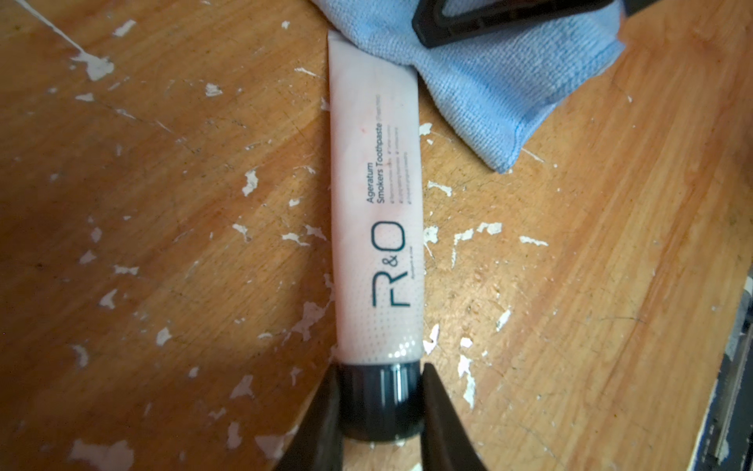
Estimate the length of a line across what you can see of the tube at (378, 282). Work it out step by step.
Physical size ≈ 14.8 cm
Edges: (374, 56), (382, 441)
Apparent size = √((382 - 374)² + (441 - 56)²) = 385 px
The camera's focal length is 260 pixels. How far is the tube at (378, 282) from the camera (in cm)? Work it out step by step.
Depth = focal length × physical size / apparent size = 260 × 14.8 / 385 = 10.0 cm
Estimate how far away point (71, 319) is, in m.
0.092
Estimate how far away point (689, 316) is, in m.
0.171
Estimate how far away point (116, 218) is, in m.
0.101
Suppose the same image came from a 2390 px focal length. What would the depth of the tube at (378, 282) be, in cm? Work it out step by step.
Depth = focal length × physical size / apparent size = 2390 × 14.8 / 385 = 91.9 cm
